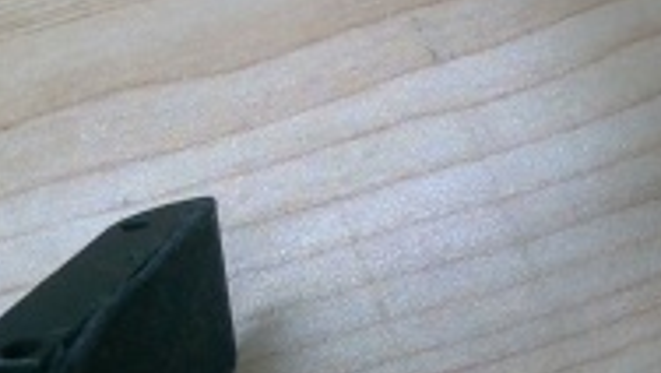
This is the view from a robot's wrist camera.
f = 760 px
Judging by eye, pixel <620, 47> is 119 mm from the camera.
Pixel <434, 142> is at a depth of 114 mm.
Pixel <511, 15> has a depth from the camera of 124 mm.
In camera coordinates, pixel <138, 234> has a depth of 88 mm.
Between pixel <131, 22> and pixel <409, 360>, the one more in the foreground is pixel <409, 360>.
The photo places pixel <54, 8> at a depth of 138 mm.
